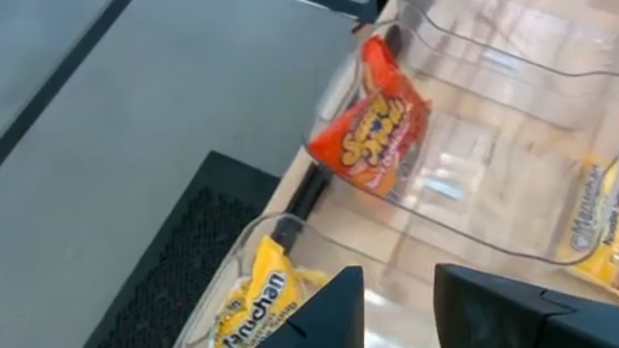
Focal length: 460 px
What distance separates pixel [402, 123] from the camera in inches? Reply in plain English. Relative to the camera, pixel [402, 123] sits at a depth of 17.6 inches.
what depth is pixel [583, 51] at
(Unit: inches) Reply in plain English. From the viewpoint of this photo, pixel [583, 51] is 20.8 inches away.
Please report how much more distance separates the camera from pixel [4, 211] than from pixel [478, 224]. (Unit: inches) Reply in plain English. The front-to-back separation from pixel [478, 224] back to pixel [4, 211] is 42.7 inches.
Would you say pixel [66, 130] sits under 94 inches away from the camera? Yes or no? yes
